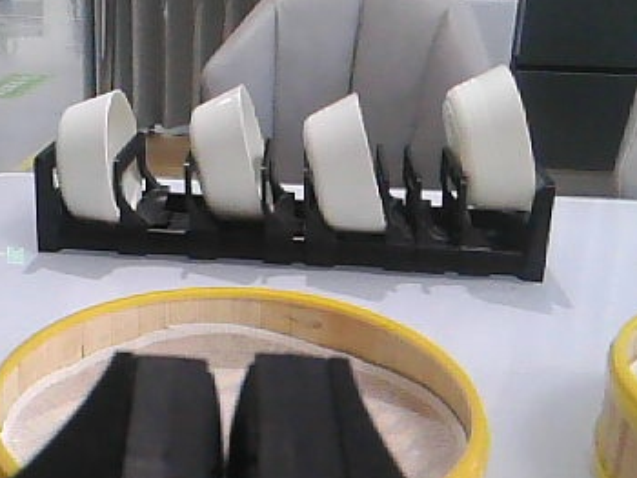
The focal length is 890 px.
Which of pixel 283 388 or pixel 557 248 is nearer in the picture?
pixel 283 388

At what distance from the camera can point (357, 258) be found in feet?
2.357

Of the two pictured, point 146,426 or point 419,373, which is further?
point 419,373

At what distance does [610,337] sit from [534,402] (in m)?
0.121

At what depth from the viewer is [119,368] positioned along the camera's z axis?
0.357 ft

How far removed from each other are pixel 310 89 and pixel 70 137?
0.921m

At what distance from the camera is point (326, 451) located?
0.313 feet

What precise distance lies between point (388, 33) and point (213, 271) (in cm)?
96.5

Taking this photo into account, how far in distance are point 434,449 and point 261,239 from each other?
1.043ft

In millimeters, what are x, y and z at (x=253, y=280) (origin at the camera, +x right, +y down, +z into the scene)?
(-50, 32, 690)

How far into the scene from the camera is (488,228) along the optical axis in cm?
73.9

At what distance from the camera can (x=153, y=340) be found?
1.621ft

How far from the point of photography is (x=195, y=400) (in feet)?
0.340

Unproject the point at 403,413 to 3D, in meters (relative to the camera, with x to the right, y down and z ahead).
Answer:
(0.042, 0.088, 0.458)

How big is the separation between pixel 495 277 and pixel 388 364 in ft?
0.894

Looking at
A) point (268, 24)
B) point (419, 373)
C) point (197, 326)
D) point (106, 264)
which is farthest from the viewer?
point (268, 24)

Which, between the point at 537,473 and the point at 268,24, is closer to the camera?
the point at 537,473

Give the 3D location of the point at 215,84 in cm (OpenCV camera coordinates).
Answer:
(-17.4, -26.3, 150.2)

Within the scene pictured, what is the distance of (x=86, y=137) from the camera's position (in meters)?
0.697

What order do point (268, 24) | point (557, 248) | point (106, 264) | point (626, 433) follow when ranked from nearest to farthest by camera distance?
1. point (626, 433)
2. point (106, 264)
3. point (557, 248)
4. point (268, 24)

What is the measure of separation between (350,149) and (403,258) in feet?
0.319

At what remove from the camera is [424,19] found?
1534 millimetres

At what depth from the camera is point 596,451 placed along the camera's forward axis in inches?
18.53
